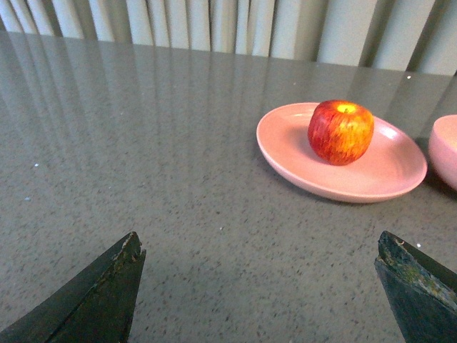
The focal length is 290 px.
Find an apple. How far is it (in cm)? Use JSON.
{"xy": [341, 124], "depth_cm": 29.8}
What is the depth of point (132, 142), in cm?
36.2
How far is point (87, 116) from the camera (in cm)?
40.8
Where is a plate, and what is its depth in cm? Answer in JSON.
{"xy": [390, 169], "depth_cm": 33.5}
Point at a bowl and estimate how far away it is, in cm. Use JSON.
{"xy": [448, 150], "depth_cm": 28.2}
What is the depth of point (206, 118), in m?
0.42
